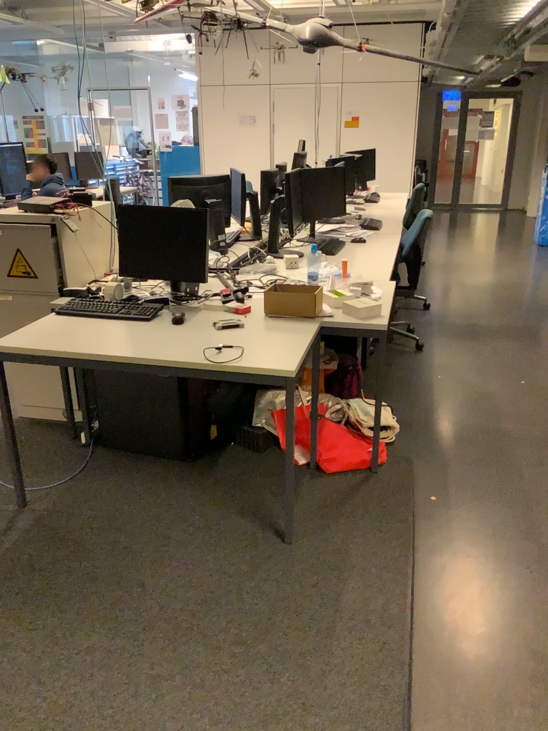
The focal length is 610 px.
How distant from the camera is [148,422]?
2924 mm

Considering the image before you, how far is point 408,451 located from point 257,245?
70.2 inches

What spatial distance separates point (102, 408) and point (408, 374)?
1969 mm

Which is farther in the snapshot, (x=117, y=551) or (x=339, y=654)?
(x=117, y=551)

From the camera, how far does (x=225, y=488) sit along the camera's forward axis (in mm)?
2709

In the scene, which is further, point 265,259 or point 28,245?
point 265,259

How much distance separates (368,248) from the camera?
423 cm

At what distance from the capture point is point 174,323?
8.46 feet

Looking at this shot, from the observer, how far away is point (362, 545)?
2334 mm

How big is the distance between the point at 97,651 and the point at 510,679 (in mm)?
1234

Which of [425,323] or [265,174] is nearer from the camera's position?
[265,174]

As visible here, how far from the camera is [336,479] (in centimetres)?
277

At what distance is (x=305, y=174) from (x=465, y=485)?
2.58 metres

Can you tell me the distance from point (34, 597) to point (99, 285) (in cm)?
150

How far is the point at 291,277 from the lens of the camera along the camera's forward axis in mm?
3350

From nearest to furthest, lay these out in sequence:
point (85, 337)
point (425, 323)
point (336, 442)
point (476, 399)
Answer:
point (85, 337)
point (336, 442)
point (476, 399)
point (425, 323)

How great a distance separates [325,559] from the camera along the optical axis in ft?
7.40

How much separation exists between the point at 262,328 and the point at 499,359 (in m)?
2.34

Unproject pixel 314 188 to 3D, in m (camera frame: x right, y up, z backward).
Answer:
(0.30, 1.22, -4.39)

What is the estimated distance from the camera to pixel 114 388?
2.94 m

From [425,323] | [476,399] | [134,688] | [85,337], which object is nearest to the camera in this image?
[134,688]

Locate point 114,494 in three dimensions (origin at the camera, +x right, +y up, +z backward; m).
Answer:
(-0.70, -0.60, -2.66)

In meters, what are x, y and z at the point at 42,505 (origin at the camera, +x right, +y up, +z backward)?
(-0.97, -0.62, -2.57)
